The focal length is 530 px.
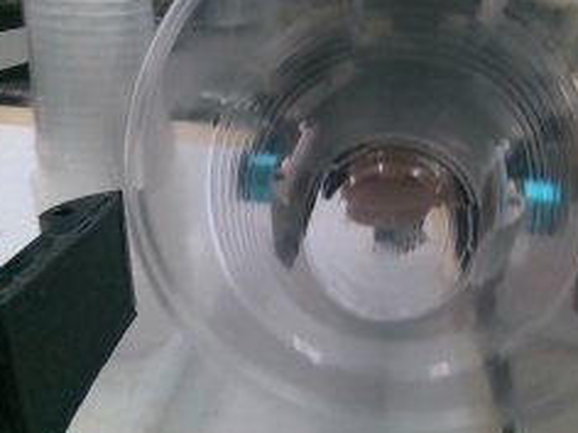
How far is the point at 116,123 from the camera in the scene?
226 mm

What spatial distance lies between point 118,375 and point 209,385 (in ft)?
0.147

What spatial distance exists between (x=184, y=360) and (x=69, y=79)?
0.147m

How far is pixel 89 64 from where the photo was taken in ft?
0.698

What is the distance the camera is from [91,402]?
248 millimetres

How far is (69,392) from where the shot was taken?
79mm

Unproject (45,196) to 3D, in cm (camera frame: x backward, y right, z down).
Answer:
(-23.6, -10.7, -0.9)

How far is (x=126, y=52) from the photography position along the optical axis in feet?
0.719

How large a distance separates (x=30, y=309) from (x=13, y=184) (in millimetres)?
428

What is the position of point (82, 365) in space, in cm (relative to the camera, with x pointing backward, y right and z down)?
(-8.3, -3.2, 2.3)

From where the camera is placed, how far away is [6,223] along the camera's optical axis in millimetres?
391

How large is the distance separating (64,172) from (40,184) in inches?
0.68

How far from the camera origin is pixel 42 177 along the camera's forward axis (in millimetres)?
235

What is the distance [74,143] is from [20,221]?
0.205 meters

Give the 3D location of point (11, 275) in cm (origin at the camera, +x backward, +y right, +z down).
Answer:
(-7.1, -3.7, 0.8)

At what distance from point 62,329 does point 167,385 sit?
0.647ft

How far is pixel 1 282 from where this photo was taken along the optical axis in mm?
69

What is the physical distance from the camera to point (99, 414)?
0.243m
